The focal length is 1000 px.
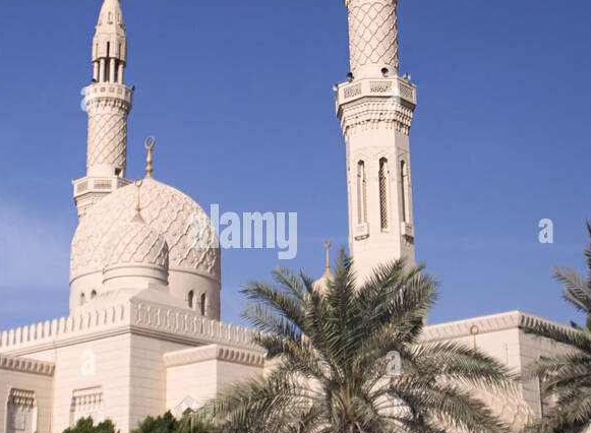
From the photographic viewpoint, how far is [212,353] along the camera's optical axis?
2779cm

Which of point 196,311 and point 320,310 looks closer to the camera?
point 320,310

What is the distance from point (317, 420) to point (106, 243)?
18.7m

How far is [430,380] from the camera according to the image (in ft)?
53.3

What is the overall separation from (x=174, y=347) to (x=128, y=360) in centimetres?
187

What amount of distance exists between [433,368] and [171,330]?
1429 centimetres

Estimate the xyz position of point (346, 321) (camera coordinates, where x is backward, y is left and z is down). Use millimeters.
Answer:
(-16273, -820, 1710)

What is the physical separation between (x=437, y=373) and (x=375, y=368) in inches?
39.5

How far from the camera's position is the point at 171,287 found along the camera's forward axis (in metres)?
33.8

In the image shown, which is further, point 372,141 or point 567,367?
point 372,141

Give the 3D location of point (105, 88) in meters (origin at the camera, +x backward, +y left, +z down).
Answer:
(-39.77, 7.54, -5.04)

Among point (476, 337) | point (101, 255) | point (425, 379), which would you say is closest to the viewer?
point (425, 379)

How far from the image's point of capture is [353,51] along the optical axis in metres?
32.8

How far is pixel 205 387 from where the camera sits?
90.5ft

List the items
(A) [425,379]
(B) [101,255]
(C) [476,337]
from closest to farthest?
(A) [425,379] → (C) [476,337] → (B) [101,255]

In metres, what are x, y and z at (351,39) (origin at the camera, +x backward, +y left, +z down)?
(-32.98, -1.78, -5.70)

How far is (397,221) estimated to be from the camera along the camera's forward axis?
30540 millimetres

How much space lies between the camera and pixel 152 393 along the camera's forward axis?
28.1m

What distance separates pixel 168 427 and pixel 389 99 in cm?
1302

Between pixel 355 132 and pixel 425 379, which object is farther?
pixel 355 132

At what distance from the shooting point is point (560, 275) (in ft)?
60.7

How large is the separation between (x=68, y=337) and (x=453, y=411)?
1658 cm

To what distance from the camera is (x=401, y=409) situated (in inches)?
863
